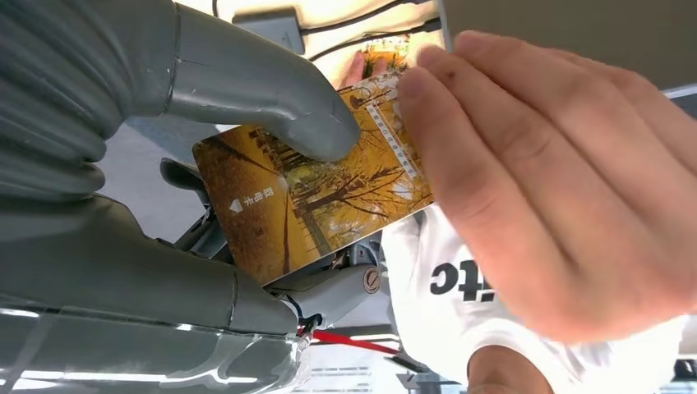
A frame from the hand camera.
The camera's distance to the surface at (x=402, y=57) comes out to 42 cm.
